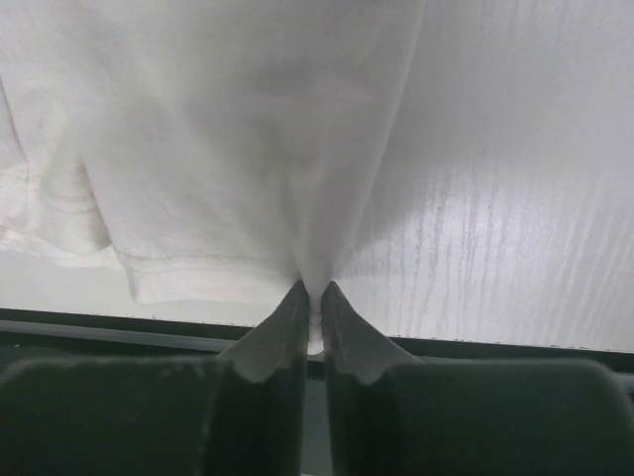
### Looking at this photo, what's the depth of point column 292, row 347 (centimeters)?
Depth: 8.3cm.

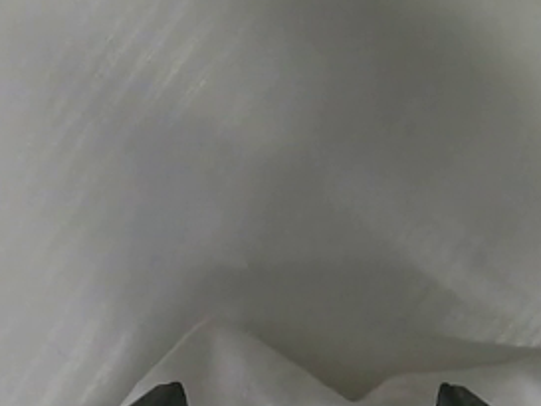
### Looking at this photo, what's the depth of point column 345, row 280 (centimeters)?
Depth: 16.8cm.

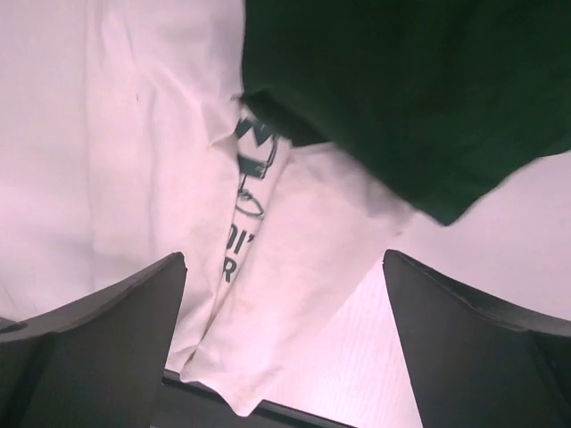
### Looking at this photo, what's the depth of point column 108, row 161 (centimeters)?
Depth: 29.7cm.

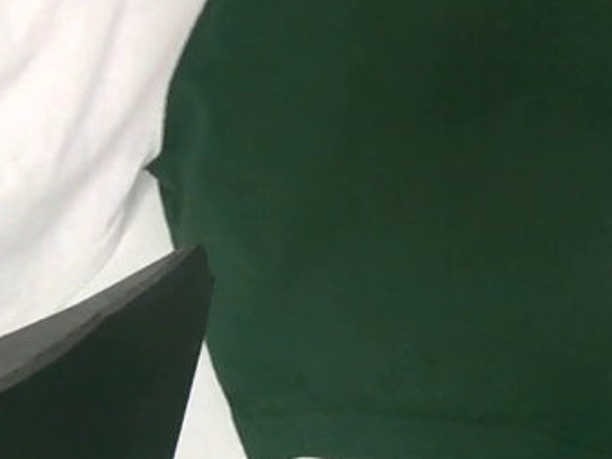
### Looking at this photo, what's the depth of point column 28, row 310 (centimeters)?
Depth: 38.0cm.

